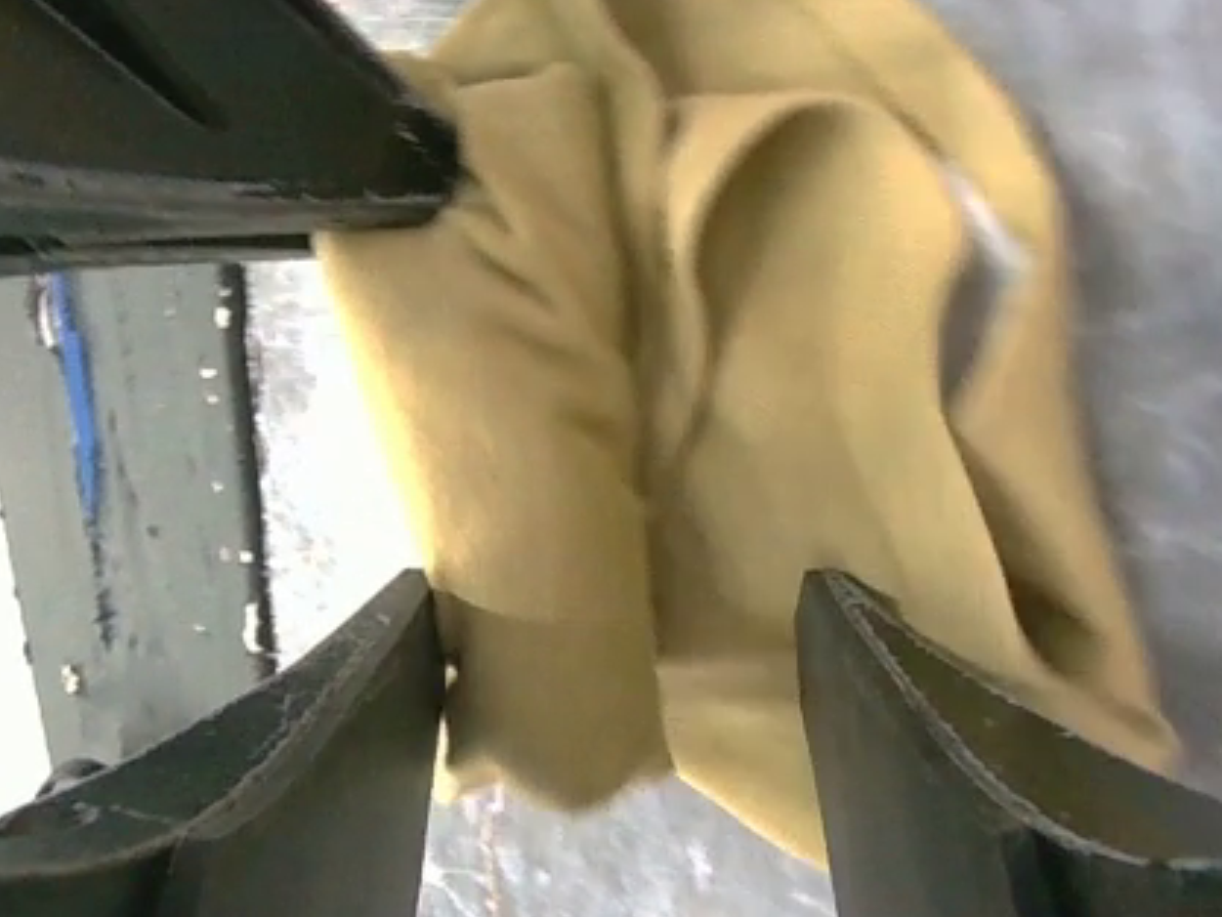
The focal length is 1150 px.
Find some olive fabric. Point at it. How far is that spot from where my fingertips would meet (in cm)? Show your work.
Where the fingertips would meet: pixel (624, 599), depth ≈ 14.9 cm
Olive fabric: pixel (654, 391), depth ≈ 15.0 cm
Ahead = object depth − fingertip depth = 15.0 − 14.9 = 0.1 cm
Right of the fingertips ≈ 0.4 cm
Down from the fingertips ≈ -2.7 cm
Total distance = √(ahead² + right² + down²) = √(0.1² + 0.4² + (-2.7)²) = 2.7 cm
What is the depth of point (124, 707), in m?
0.301
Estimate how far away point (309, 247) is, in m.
0.151
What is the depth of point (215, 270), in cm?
22.4
